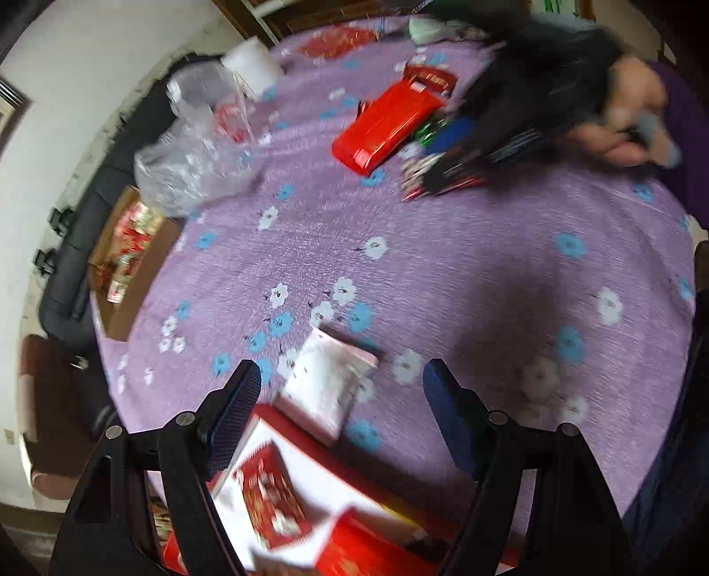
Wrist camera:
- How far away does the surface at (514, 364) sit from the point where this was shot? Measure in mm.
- The surface at (514, 364) lies at roughly 135 millimetres from the camera.
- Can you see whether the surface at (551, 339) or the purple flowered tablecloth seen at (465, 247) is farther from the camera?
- Of the surface at (551, 339) and the purple flowered tablecloth seen at (465, 247), the one sitting further away is the purple flowered tablecloth seen at (465, 247).
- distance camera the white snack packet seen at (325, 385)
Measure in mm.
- By my estimate, the white snack packet seen at (325, 385) is 163 millimetres from the camera.
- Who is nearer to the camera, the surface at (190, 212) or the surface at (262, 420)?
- Of the surface at (190, 212) and the surface at (262, 420), the camera is closer to the surface at (262, 420).
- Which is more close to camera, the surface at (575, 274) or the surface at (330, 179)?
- Depth-wise, of the surface at (575, 274) and the surface at (330, 179), the nearer is the surface at (575, 274).
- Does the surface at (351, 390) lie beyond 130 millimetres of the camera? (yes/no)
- yes
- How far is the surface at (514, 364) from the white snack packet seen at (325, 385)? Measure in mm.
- The direct distance between the surface at (514, 364) and the white snack packet seen at (325, 385) works out to 117 millimetres.
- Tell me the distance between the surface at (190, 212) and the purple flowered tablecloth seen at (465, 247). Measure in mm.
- The real-world distance between the surface at (190, 212) and the purple flowered tablecloth seen at (465, 247) is approximately 287 millimetres.
